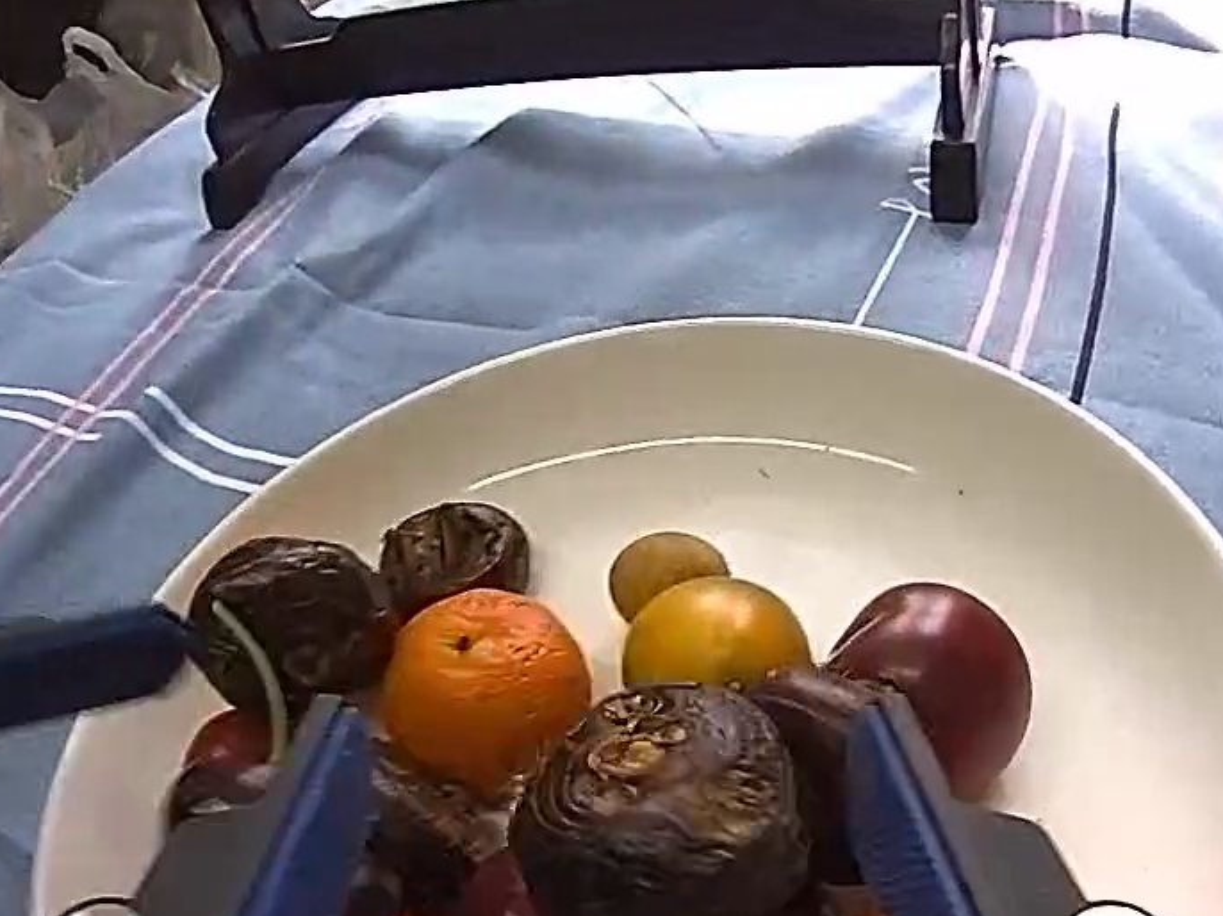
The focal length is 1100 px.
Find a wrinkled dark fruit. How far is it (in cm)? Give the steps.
Position in the image: (664, 808)
Endpoints: (530, 891), (790, 761)
Size in pixels = √((790 − 530)² + (891 − 761)²) = 291 px
Actual size ≈ 4.2 cm
Depth = focal length × actual size ÷ size in pixels = 1100 × 4.2 ÷ 291 = 15.9 cm
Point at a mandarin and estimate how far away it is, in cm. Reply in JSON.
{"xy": [485, 683], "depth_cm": 21.2}
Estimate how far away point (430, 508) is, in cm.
26.5
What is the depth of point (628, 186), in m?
0.437
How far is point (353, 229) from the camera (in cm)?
43.9
